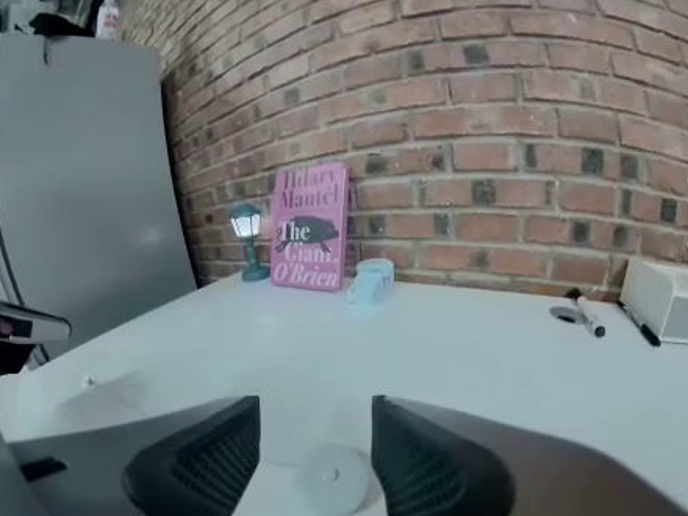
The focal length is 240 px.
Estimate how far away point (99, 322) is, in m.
0.496
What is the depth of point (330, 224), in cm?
42.2
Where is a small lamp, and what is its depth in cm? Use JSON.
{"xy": [243, 215], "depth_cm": 50.9}
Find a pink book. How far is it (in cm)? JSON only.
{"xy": [310, 199], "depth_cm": 44.2}
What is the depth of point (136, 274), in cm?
57.7
